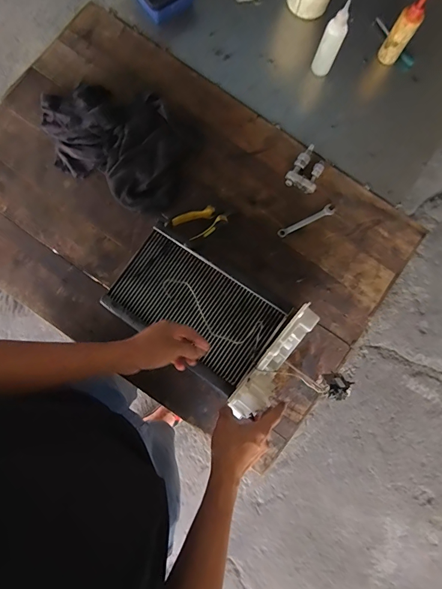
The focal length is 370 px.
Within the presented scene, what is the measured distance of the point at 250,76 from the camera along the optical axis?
0.804 metres

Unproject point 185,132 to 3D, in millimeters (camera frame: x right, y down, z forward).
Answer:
(-73, -329, 755)

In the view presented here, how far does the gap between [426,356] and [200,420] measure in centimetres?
116.5

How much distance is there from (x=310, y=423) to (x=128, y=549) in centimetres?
122.1

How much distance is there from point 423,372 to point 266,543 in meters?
0.900

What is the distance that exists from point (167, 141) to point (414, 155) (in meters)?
0.512

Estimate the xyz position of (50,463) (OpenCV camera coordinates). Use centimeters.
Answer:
(-16.0, 15.9, 33.8)

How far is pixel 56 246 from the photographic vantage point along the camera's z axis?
2.439 ft

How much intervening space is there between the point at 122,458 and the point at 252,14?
0.911 metres

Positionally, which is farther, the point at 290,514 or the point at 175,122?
the point at 290,514

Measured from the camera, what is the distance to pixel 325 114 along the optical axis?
0.803 m

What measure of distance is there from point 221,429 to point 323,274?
1.263ft

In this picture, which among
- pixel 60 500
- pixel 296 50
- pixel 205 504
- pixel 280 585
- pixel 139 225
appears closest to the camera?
pixel 60 500

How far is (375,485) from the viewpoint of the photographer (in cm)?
139.5

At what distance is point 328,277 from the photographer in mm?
754

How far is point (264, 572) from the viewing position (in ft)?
4.309

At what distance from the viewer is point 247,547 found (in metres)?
1.328

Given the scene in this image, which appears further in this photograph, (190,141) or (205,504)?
(190,141)

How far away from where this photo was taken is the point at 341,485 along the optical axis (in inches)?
54.73

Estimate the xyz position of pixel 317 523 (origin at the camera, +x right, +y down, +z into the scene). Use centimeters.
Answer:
(36.5, 86.7, 136.6)

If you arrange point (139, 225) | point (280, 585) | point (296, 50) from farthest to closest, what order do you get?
point (280, 585) > point (296, 50) > point (139, 225)

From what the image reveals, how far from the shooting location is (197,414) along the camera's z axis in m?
0.716

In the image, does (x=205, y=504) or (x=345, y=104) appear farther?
(x=345, y=104)
